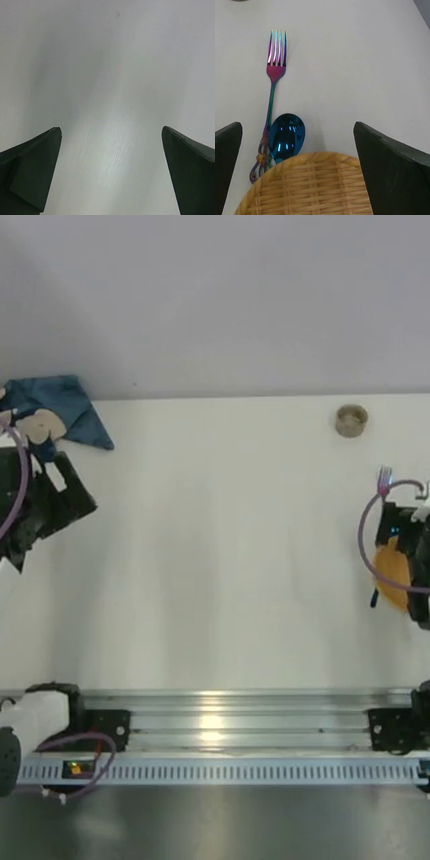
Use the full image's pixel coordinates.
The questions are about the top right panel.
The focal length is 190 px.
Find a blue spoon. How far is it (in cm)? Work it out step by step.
Pixel: (287, 135)
Endpoints: (268, 144), (304, 127)
Size in pixels = sqrt((304 - 268)**2 + (144 - 127)**2) = 40 px
Physical size ~ 4.3 cm
Depth = focal length * physical size / size in pixels = 190 * 4.3 / 40 = 20.4 cm
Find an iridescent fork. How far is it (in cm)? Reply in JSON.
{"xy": [274, 75], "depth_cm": 25.4}
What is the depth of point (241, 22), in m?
0.297
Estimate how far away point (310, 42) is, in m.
0.288
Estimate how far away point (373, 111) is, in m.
0.244
